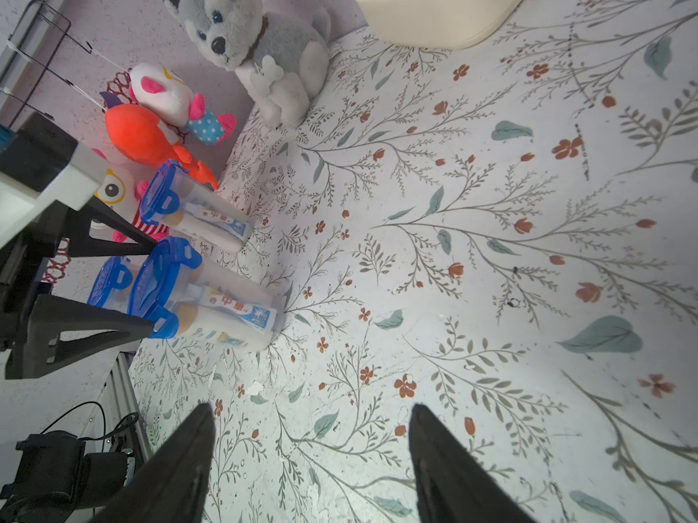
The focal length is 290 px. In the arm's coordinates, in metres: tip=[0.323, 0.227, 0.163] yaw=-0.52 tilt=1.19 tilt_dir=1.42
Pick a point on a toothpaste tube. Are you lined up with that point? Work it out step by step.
Toothpaste tube: pixel (200, 211)
Spot straight below the gripper: (468, 443)
Gap right in the image: about -0.268 m
Gap up in the image: about 0.272 m
Image right, in the arm's axes = (cos(yaw), sin(yaw)) = (cos(-0.52), sin(-0.52)) = (0.868, -0.497)
Image up, in the arm's axes = (-sin(yaw), cos(yaw)) = (0.497, 0.868)
Move = gap right * image right + gap up * image up = -0.268 * (0.868, -0.497) + 0.272 * (0.497, 0.868) = (-0.097, 0.369) m
Target = tip + move = (0.323, 0.227) + (-0.097, 0.369) = (0.226, 0.596) m
Length of the move = sqrt((-0.097)^2 + 0.369^2) = 0.382 m
Lined up (within 0.02 m)? 0.382 >= 0.02, so no
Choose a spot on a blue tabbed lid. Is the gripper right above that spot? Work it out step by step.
Blue tabbed lid: pixel (115, 275)
Spot straight below the gripper: (468, 443)
Gap right in the image: about -0.368 m
Gap up in the image: about 0.187 m
Image right, in the arm's axes = (cos(yaw), sin(yaw)) = (cos(-0.52), sin(-0.52)) = (0.868, -0.497)
Image up, in the arm's axes = (-sin(yaw), cos(yaw)) = (0.497, 0.868)
Move = gap right * image right + gap up * image up = -0.368 * (0.868, -0.497) + 0.187 * (0.497, 0.868) = (-0.226, 0.345) m
Target = tip + move = (0.323, 0.227) + (-0.226, 0.345) = (0.097, 0.572) m
Length of the move = sqrt((-0.226)^2 + 0.345^2) = 0.412 m
Lined up (within 0.02 m)? 0.412 >= 0.02, so no
